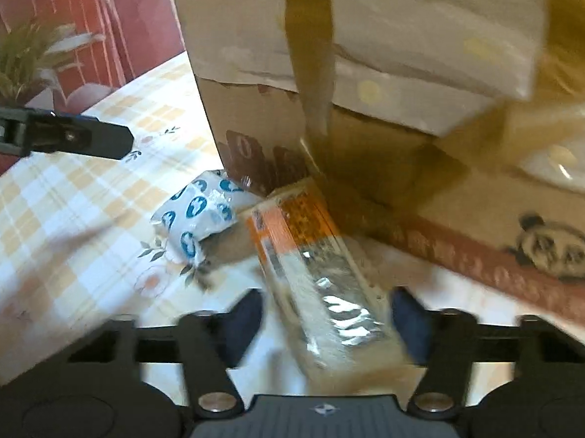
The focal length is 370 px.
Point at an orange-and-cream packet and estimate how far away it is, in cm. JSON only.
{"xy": [347, 346], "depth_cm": 11.5}
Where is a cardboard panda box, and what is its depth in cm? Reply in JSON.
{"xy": [492, 70], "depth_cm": 11.8}
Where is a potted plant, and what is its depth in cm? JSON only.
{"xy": [39, 48], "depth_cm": 37.6}
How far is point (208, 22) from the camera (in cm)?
18.5
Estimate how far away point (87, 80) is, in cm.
46.9
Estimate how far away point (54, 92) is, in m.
0.428
